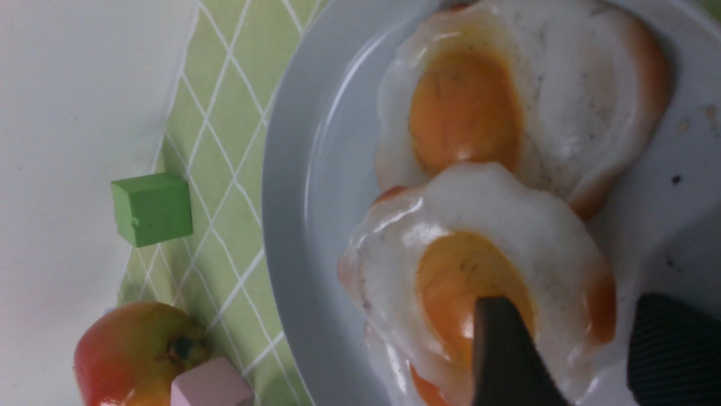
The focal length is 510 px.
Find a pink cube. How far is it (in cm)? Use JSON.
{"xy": [211, 385], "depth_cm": 30.7}
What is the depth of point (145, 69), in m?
0.284
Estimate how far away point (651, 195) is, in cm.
11.6
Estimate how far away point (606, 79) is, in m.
0.112
